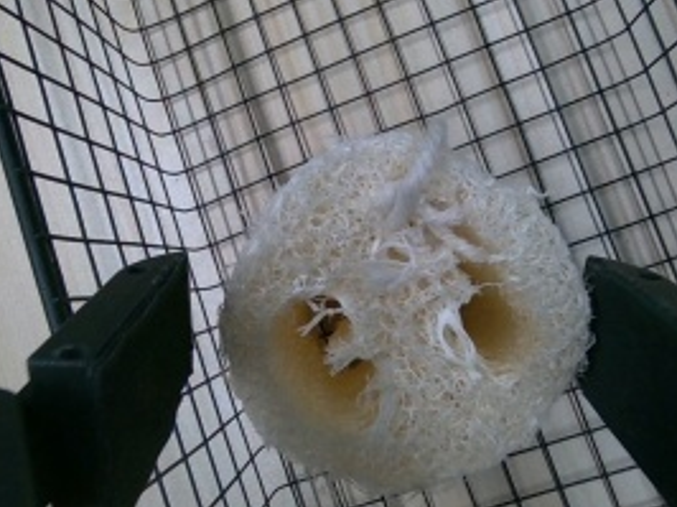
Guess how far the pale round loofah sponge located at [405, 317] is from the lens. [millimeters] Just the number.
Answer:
75
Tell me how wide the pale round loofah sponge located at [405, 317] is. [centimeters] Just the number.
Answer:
4.9
